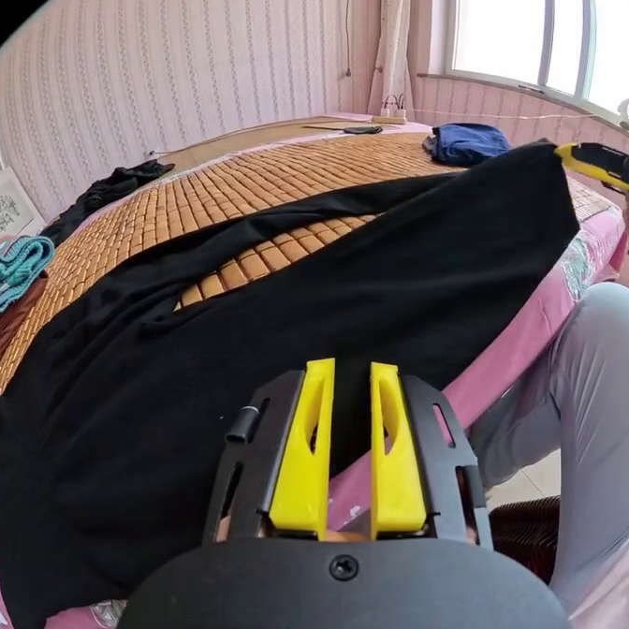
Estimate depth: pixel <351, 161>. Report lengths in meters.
Looks like 0.795m.
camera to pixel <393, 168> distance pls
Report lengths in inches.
Close to 27.9in.
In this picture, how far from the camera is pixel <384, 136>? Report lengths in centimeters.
Around 119.6cm.
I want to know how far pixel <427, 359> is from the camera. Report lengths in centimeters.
Somewhere near 23.2cm.
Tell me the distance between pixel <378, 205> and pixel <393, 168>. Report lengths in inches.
My estimate is 13.4in.
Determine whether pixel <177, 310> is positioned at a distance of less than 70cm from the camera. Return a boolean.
True
